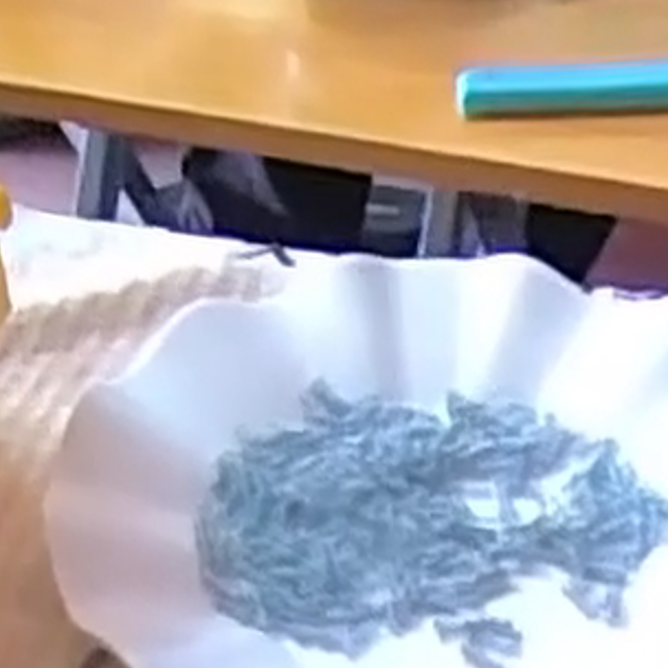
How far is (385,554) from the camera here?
42.3cm

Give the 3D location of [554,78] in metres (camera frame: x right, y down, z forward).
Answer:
(0.079, -0.092, 0.618)

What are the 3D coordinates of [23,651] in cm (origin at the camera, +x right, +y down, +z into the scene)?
(-7.4, 7.6, 40.0)

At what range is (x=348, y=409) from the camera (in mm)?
469

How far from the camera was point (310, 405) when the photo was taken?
46.9 centimetres

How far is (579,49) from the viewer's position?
69.3cm

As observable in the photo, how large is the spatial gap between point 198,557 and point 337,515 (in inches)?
1.48

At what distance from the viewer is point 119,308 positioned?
0.520m

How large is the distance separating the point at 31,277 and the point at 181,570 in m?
0.155

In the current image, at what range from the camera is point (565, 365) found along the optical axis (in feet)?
1.557

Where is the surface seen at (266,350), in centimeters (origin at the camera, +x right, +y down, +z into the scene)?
(-1.9, 0.5, 47.8)

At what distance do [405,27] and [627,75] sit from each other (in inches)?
4.16

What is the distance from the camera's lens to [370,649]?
403 millimetres

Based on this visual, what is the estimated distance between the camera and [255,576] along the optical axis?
0.416 meters

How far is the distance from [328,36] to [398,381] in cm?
24.7

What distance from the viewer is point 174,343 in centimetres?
47.2
